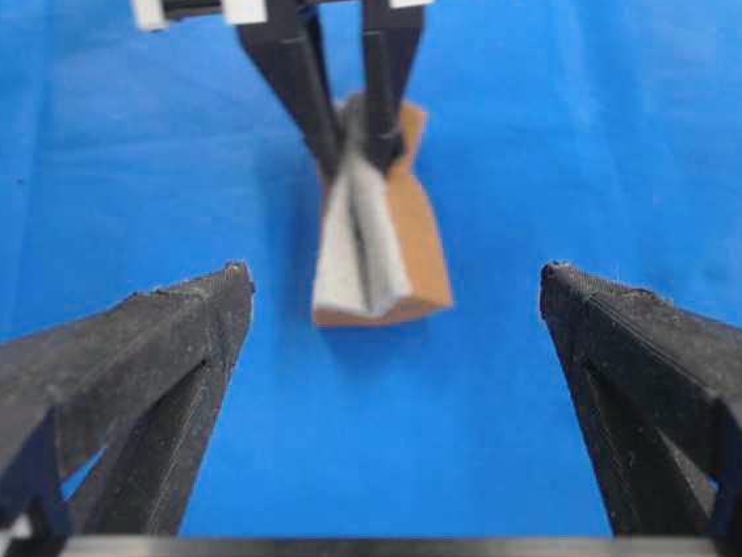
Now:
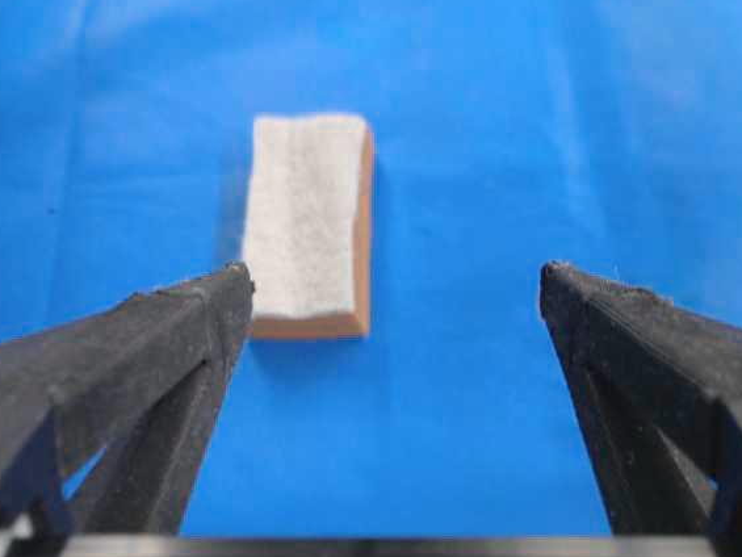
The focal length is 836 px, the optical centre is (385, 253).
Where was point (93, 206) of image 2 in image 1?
[68, 176]
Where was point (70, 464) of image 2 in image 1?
on the gripper
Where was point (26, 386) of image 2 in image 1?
on the gripper
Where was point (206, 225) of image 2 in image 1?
[190, 195]
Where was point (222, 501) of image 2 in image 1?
[210, 497]
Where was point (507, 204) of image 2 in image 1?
[517, 169]
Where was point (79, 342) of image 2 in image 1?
on the gripper
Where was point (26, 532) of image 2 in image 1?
on the gripper
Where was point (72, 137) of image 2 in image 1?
[45, 100]
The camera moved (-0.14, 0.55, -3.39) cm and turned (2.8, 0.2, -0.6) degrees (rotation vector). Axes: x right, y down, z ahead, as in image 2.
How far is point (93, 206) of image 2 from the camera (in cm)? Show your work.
Match in image 1: (68, 176)
Lens distortion: small
Without the rotation = (68, 176) rotated by (-2.8, -0.2, 0.6) degrees = (66, 214)
Shift in x = 66 - 93 = -27 px
Pixels from centre = 66 - 385 = -319 px
Depth = (focal length * move right - pixels from centre * move ahead) / shift = (836 * (-0.14) - (-319) * (-3.39)) / (-27) = (-117.04 - 1081.41) / (-27) = -1198.45 / (-27) = 44.4 cm
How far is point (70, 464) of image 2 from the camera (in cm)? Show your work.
Match in image 1: it moves with the camera, so can't triangulate
Estimated depth ≈ 9.6 cm
